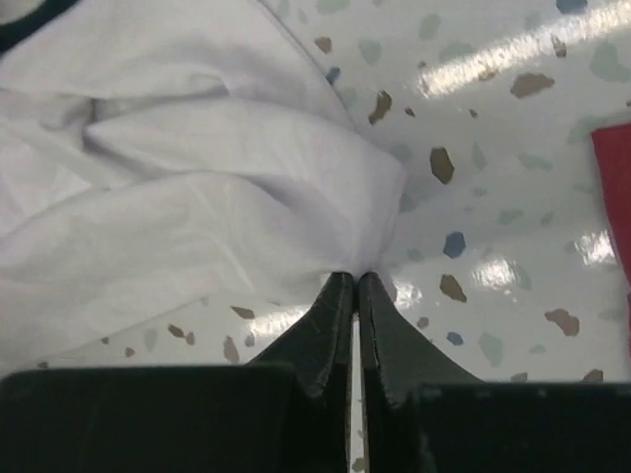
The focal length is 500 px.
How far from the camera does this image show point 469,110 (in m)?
0.258

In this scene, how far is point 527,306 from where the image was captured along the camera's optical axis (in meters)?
0.268

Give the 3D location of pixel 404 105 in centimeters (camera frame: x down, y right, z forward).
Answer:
(-7.2, 5.0, 27.1)

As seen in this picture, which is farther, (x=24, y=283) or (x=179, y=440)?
(x=24, y=283)

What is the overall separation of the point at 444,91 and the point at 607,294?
0.454 feet

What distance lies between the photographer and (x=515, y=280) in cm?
26.8

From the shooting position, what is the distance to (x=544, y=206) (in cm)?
25.3

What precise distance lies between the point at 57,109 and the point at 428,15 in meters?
0.236

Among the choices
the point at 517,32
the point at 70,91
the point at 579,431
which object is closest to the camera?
the point at 579,431

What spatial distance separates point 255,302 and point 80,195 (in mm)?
136

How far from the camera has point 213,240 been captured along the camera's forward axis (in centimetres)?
31.6

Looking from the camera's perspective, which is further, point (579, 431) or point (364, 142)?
point (364, 142)

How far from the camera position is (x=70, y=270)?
1.204 ft

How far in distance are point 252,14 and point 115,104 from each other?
107 mm

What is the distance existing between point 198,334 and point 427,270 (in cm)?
17.5

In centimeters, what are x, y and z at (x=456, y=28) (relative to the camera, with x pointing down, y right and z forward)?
(-10.9, 7.4, 25.1)

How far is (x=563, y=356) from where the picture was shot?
0.873 ft

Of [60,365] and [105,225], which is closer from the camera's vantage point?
[105,225]

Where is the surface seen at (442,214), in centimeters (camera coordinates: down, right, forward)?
(-1.2, 7.2, 27.6)

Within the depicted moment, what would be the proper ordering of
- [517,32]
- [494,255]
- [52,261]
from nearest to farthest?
[517,32] < [494,255] < [52,261]

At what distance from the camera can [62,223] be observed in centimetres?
34.8

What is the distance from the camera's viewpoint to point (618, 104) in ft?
0.750

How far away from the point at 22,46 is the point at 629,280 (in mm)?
376
